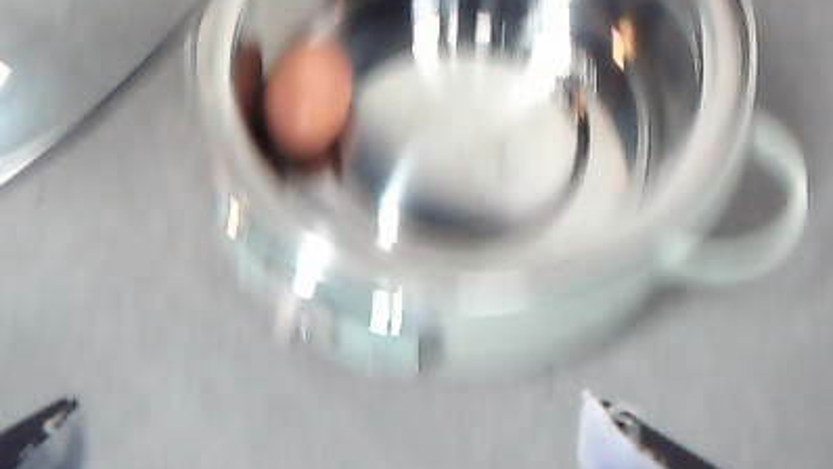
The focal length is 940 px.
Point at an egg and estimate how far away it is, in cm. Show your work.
Location: (308, 86)
Edge pixels: (308, 40), (308, 160)
Size in pixels = 160 − 40 = 120 px
Real size ≈ 5.7 cm
Depth = focal length × real size / size in pixels = 940 × 5.7 / 120 = 44.6 cm
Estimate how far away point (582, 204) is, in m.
0.467
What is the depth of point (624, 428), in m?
0.121
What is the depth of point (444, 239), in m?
0.473
